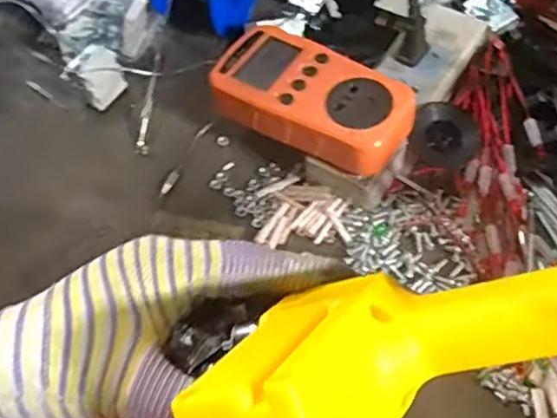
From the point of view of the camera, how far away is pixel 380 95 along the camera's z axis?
1.259ft

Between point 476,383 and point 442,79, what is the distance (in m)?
0.213

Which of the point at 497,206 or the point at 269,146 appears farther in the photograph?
the point at 269,146

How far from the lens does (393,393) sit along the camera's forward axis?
22.0 centimetres

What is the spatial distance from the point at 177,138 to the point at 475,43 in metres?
0.233

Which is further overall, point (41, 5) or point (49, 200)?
point (41, 5)

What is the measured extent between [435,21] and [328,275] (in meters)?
0.275

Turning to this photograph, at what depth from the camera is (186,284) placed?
0.259 metres

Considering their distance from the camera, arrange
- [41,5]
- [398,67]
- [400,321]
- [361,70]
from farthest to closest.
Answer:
[41,5]
[398,67]
[361,70]
[400,321]

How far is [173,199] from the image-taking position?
0.429 metres

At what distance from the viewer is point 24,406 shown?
246mm

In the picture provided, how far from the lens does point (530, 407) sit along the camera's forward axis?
334 millimetres

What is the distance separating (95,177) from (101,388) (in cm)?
22.8

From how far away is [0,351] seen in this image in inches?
9.85

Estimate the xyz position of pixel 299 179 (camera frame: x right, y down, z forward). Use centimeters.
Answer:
(1.6, -2.0, 42.9)

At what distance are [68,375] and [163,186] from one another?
0.205 meters

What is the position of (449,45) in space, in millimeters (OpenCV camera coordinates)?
(127, -121, 445)

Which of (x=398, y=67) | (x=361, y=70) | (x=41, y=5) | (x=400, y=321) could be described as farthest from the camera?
(x=41, y=5)

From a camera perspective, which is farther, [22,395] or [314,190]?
[314,190]

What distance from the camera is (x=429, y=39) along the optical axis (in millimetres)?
448

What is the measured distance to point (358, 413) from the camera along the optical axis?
0.651ft

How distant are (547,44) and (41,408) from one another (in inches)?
17.26

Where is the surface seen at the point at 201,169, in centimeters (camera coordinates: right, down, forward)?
(-5.4, -2.8, 44.3)
